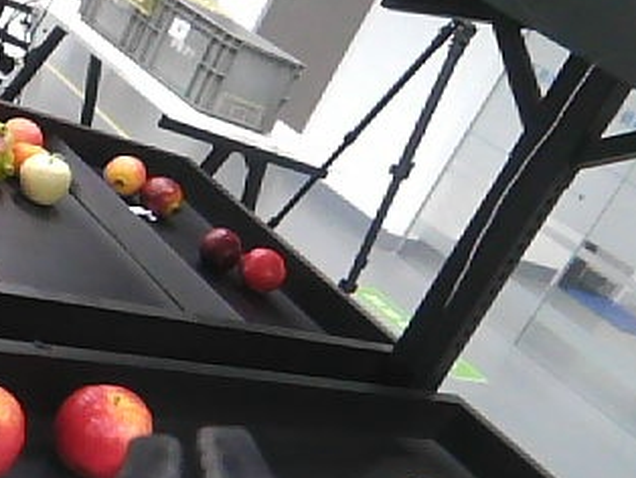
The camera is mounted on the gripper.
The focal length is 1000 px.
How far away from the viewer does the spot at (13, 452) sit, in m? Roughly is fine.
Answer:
approximately 0.83 meters
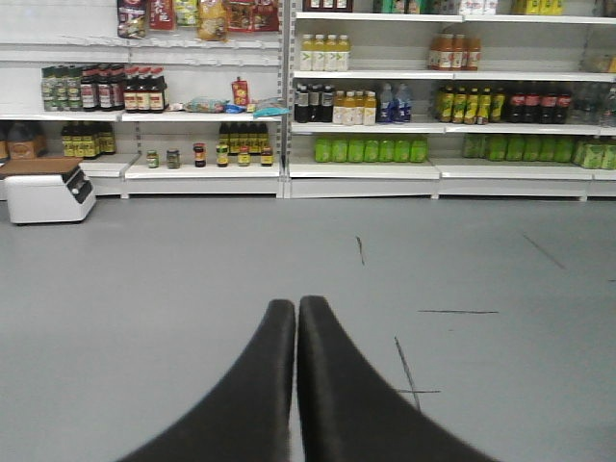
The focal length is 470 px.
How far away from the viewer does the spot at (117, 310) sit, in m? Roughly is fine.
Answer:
approximately 1.78 meters
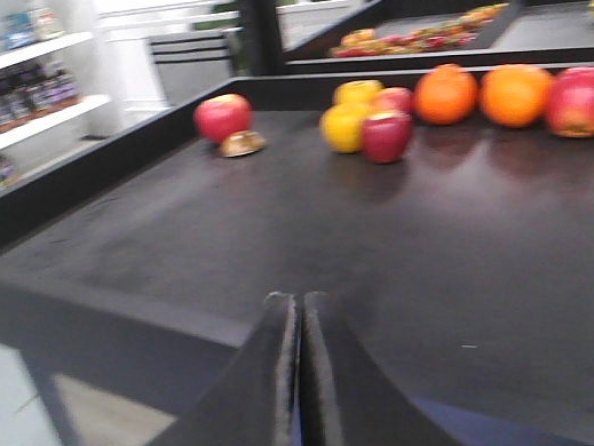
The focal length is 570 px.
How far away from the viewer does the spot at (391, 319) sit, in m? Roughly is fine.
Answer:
approximately 0.53 meters
